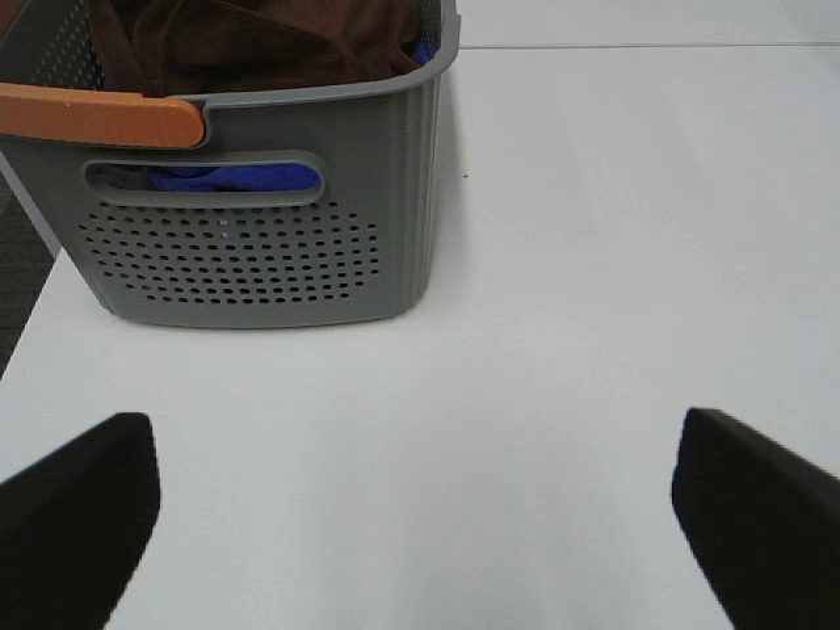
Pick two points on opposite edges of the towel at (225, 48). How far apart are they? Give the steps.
True size: about 24.0 cm
Endpoints: (95, 48), (412, 48)
Apparent size = 412 - 95 = 317 px
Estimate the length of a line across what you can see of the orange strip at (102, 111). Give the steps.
True size: about 2.5 cm
Endpoints: (100, 145), (104, 91)
Apparent size = sqrt((104 - 100)^2 + (145 - 91)^2) = 54 px
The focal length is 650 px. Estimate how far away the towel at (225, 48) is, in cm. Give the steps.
Distance = focal length * true size / apparent size = 650 * 24.0 / 317 = 49.2 cm
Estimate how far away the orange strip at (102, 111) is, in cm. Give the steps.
Distance = focal length * true size / apparent size = 650 * 2.5 / 54 = 30.1 cm
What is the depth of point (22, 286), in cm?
138.4
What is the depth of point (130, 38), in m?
0.502
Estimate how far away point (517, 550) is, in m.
0.351
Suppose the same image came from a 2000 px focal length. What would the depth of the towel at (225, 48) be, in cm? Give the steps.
Distance = focal length * true size / apparent size = 2000 * 24.0 / 317 = 151.4 cm
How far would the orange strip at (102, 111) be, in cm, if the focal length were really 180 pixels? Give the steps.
Distance = focal length * true size / apparent size = 180 * 2.5 / 54 = 8.3 cm
